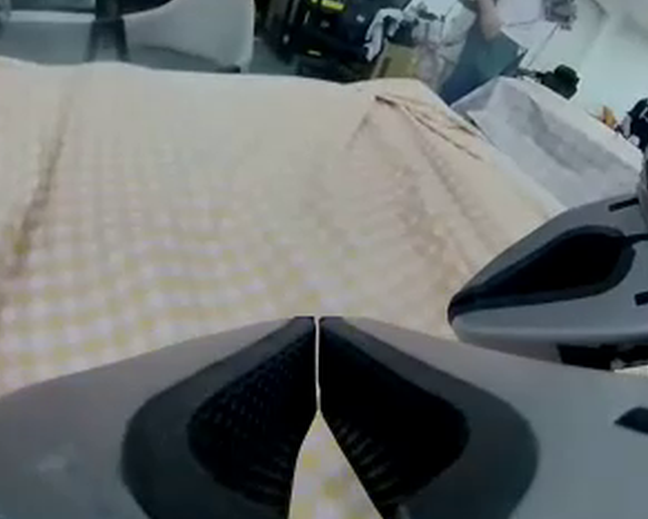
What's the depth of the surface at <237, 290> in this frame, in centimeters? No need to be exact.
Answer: Maybe 23 cm.
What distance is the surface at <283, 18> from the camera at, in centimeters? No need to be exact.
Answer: 223 cm, roughly.
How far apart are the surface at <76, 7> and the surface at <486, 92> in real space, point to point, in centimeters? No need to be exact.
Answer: Estimated: 302 cm.
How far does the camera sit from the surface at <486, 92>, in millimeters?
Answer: It's about 1212 mm away.
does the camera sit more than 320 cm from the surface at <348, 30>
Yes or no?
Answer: no
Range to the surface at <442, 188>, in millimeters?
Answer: Maybe 412 mm.
